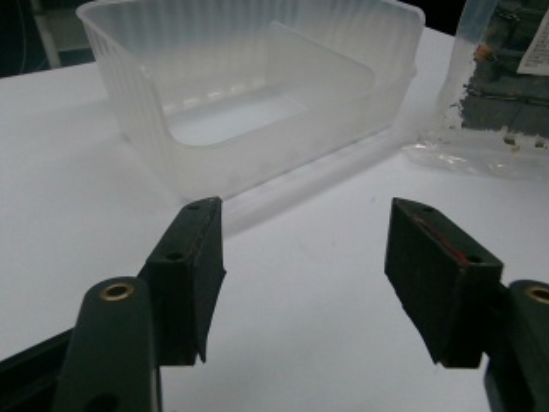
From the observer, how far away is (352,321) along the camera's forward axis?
0.632 feet

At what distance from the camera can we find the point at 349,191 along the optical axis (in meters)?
0.27

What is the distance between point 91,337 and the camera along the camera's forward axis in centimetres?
5.7

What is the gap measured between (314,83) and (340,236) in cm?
15.6

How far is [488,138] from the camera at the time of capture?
1.046 ft

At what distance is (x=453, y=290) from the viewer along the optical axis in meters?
0.07

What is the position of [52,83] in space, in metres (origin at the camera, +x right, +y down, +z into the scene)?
(-0.218, -0.120, 0.359)

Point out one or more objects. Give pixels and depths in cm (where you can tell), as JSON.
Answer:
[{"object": "tub", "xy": [249, 84], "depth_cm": 36.6}, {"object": "bag", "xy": [539, 84]}]

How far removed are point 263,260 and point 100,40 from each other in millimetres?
163

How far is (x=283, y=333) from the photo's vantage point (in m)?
0.18

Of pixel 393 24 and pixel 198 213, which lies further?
pixel 393 24

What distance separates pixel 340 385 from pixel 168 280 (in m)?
0.13

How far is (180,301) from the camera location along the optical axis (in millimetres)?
74

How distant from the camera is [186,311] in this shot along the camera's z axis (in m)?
0.07

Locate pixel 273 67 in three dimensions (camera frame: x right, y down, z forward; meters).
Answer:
(-0.001, -0.135, 0.364)

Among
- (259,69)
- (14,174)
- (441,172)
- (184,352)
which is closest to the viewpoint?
(184,352)

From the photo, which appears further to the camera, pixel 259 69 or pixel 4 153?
pixel 259 69

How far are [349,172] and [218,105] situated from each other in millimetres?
141
